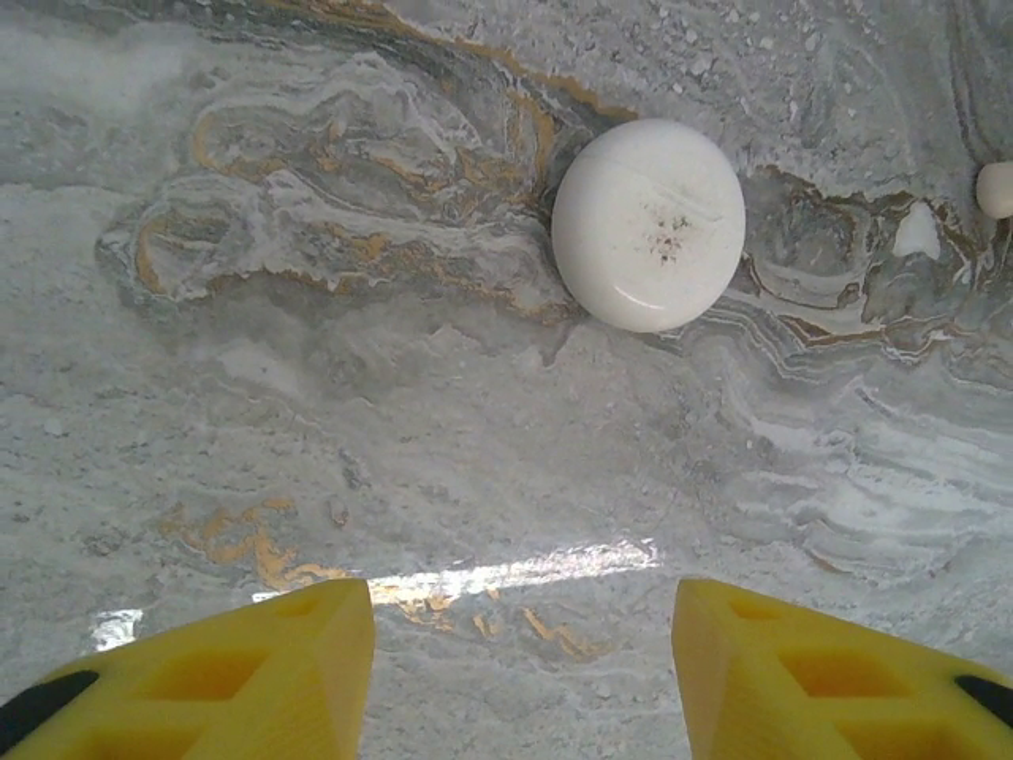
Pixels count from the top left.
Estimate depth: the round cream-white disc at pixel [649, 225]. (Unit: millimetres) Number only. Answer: 139
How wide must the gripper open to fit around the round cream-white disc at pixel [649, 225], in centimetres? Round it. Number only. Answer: 5
